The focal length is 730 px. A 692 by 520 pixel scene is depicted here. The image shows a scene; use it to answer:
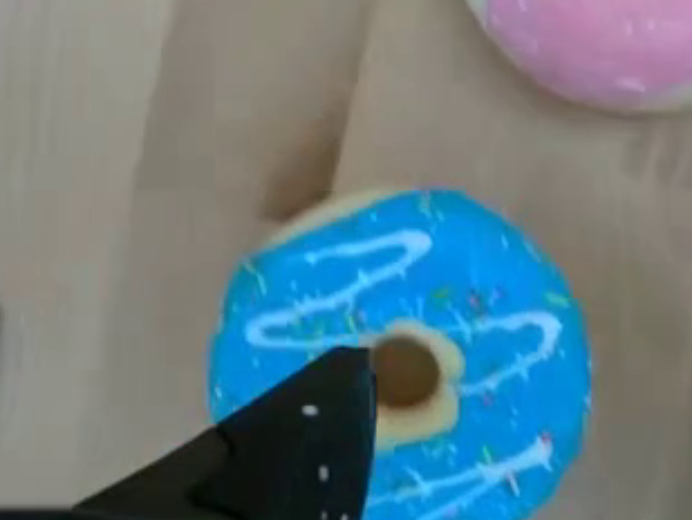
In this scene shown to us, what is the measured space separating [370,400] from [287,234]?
0.209 ft

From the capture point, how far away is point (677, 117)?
0.162 m

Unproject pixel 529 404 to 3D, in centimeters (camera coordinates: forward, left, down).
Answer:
(14.6, -3.8, 3.0)

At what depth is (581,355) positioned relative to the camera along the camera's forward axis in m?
0.148

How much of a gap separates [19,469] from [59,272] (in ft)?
0.164

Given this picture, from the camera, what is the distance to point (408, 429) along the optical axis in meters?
0.153

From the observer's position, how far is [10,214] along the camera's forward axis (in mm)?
189

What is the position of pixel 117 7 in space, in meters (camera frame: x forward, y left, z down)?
(0.181, 0.053, -0.060)

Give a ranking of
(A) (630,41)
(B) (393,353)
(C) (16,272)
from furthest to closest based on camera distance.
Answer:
(C) (16,272), (B) (393,353), (A) (630,41)

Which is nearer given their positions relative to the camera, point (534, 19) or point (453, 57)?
point (534, 19)

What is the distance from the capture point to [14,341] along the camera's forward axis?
192 millimetres

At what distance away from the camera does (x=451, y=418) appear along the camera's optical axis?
5.90 inches

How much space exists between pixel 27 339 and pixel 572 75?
14.3 centimetres

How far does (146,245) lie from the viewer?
18.5cm

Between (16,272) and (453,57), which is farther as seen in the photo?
(16,272)

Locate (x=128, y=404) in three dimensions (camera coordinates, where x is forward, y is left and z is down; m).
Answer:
(0.189, 0.051, 0.035)

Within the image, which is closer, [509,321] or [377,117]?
[509,321]

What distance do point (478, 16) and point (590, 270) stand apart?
0.064 m

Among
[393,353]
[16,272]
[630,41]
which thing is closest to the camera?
[630,41]

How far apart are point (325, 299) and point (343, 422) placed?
0.214 ft

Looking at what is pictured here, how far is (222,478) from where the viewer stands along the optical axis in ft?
0.221

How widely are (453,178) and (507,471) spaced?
0.068 m

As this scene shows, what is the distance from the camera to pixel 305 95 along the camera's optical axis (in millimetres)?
175
